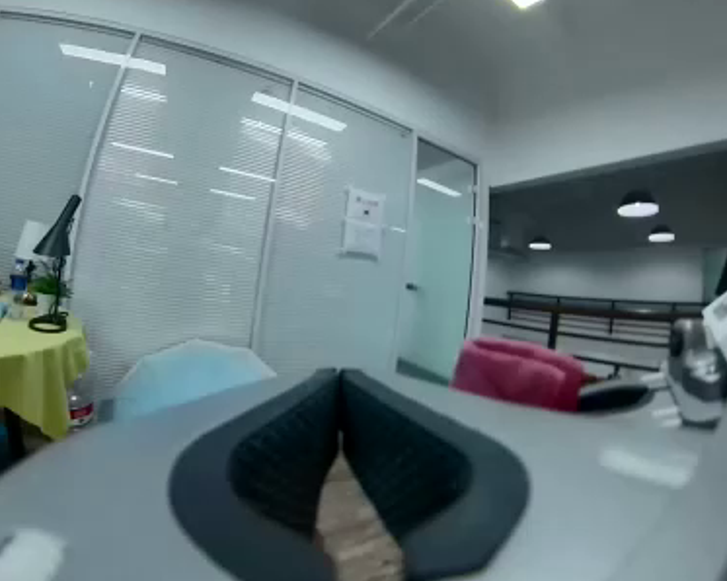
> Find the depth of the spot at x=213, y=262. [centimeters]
169.8
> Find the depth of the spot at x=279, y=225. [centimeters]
190.2
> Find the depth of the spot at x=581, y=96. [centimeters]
205.0
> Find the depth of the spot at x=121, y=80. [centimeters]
115.2
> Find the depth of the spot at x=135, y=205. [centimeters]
138.1
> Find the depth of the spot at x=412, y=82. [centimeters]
238.0
